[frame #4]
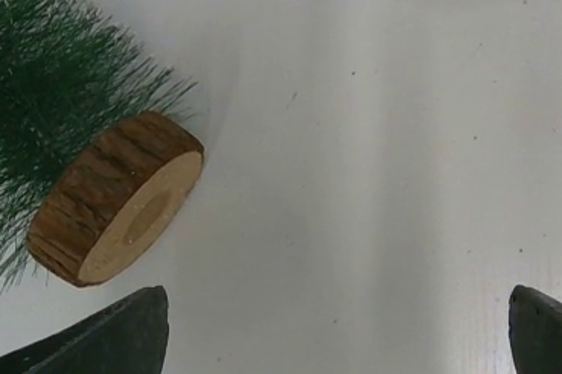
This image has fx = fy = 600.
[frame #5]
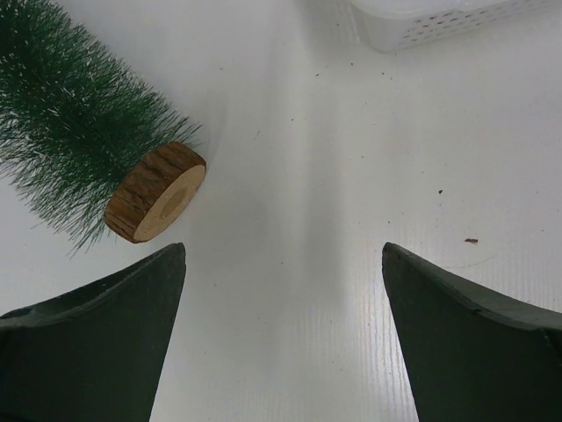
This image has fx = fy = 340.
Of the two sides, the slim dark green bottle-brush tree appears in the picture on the left.
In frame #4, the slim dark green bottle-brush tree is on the left.
